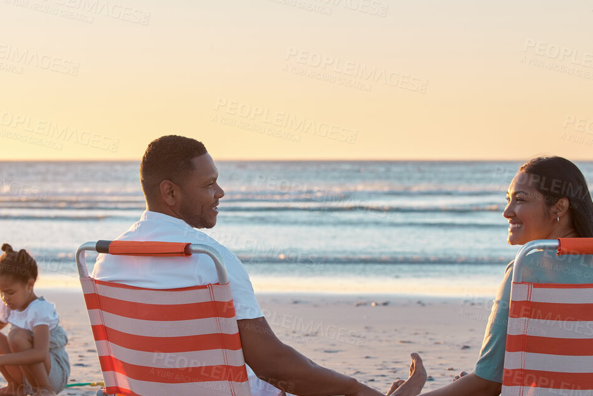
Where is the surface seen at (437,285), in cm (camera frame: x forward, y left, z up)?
(1329, -210, -131)

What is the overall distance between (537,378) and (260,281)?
10297 millimetres

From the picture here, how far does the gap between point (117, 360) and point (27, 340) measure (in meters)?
1.83

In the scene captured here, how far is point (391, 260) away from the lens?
16.8 meters

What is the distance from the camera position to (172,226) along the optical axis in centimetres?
372

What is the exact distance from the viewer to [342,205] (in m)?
30.3

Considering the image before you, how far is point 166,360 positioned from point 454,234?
1844 cm

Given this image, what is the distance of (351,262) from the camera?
54.8 feet

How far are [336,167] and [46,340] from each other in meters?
60.5

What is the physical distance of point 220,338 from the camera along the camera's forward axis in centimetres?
352

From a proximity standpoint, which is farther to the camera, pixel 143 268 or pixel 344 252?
pixel 344 252

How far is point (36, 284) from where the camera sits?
12.8 meters

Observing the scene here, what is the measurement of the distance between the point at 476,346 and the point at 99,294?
4854 mm

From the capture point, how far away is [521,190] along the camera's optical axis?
12.4 ft

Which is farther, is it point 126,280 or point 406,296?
point 406,296

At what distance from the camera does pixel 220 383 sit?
141 inches

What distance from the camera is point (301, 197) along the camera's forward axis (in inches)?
1350

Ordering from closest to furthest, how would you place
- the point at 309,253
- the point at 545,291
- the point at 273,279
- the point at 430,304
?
the point at 545,291, the point at 430,304, the point at 273,279, the point at 309,253

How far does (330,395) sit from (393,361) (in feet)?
11.1

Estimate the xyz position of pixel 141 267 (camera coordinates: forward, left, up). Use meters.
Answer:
(3.67, 0.65, -0.29)

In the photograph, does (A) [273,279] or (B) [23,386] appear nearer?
(B) [23,386]

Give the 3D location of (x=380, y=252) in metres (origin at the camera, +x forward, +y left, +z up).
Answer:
(18.36, -1.73, -1.12)

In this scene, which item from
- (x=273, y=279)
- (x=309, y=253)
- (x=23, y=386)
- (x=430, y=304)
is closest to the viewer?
(x=23, y=386)
